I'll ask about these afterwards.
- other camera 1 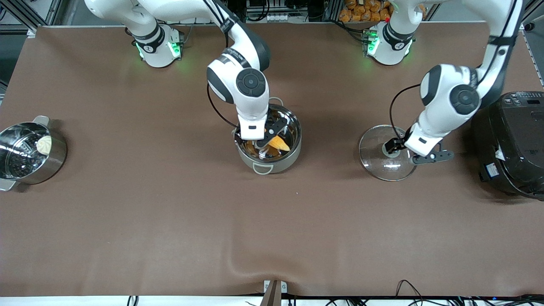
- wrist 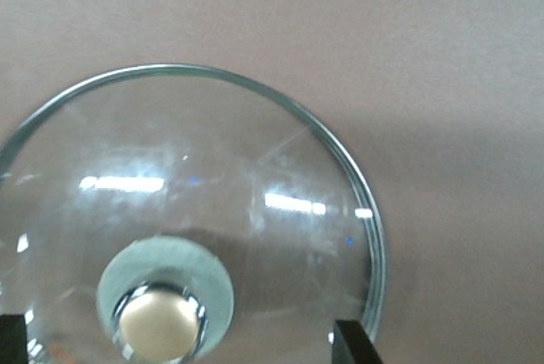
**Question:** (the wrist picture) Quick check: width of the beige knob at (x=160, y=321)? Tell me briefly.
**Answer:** About 4.1 cm, judging by the image.

